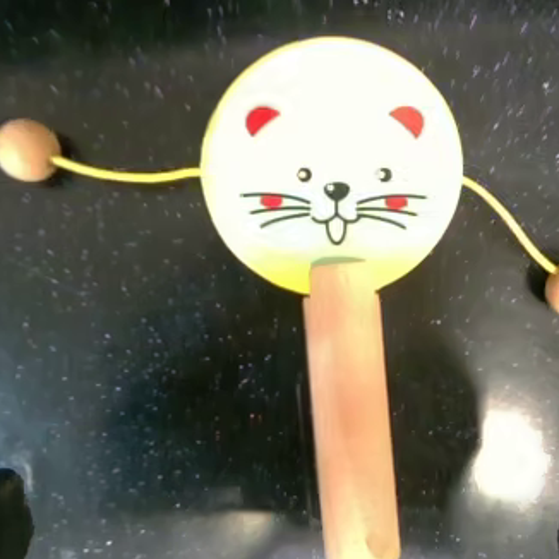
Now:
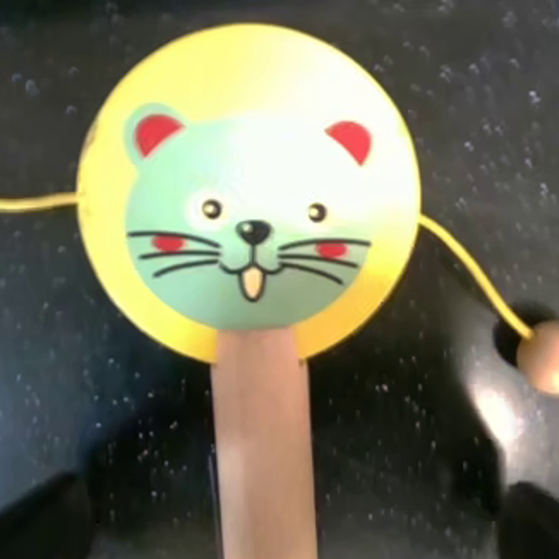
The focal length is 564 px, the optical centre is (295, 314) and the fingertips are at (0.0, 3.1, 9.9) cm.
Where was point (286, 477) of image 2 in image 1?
[366, 378]
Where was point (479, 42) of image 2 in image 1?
[500, 46]
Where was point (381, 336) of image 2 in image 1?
[434, 279]
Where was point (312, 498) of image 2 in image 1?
[386, 397]
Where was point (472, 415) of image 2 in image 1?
[511, 344]
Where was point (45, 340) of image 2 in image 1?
[165, 290]
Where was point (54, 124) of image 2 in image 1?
[174, 119]
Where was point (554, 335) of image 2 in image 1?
out of view
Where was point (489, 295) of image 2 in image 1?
[521, 241]
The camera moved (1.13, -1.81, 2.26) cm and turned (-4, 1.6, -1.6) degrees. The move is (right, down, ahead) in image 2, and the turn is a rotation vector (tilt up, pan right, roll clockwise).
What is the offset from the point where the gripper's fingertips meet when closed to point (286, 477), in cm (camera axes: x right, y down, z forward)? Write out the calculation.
Same point in image 1: (366, 378)
Lens distortion: small
Corrected for the turn = (366, 378) rotated by (4, -1.6, 1.6) degrees = (348, 340)
Parallax in y = 340 - 477 = -137 px
Pixels from centre = 340 - 314 = 26 px
Depth = (focal length * move down - pixels from centre * move ahead) / parallax = (564 * (-1.81) - 26 * 2.26) / (-137) = (-1020.84 - 58.76) / (-137) = -1079.6 / (-137) = 7.9 cm
Right of the camera = (x - centre x) * depth / focal length = (286 - 295) * 7.9 / 564 = -0.1 cm
Down from the camera = (y - centre y) * depth / focal length = (477 - 314) * 7.9 / 564 = 2.3 cm
Offset = (right, down, depth) - fingertips = (-0.1, 2.3, 7.9) - (0.0, 3.1, 9.9) = (-0.1, -0.8, -2.0) cm
Is that point where the fingertips would close? maybe
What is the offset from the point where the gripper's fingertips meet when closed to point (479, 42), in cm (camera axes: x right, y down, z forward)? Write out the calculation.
Same point in image 1: (500, 46)
Lens distortion: small
Corrected for the turn = (500, 46) rotated by (4, -1.6, 1.6) degrees = (498, 5)
Parallax in y = 5 - 42 = -37 px
Pixels from centre = 5 - 314 = -309 px
Depth = (focal length * move down - pixels from centre * move ahead) / parallax = (564 * (-1.81) - (-309) * 2.26) / (-37) = (-1020.84 - (-698.34)) / (-37) = -322.5 / (-37) = 8.7 cm
Right of the camera = (x - centre x) * depth / focal length = (479 - 295) * 8.7 / 564 = 2.8 cm
Down from the camera = (y - centre y) * depth / focal length = (42 - 314) * 8.7 / 564 = -4.2 cm
Offset = (right, down, depth) - fingertips = (2.8, -4.2, 8.7) - (0.0, 3.1, 9.9) = (2.8, -7.3, -1.2) cm
Is that point where the fingertips would close? no
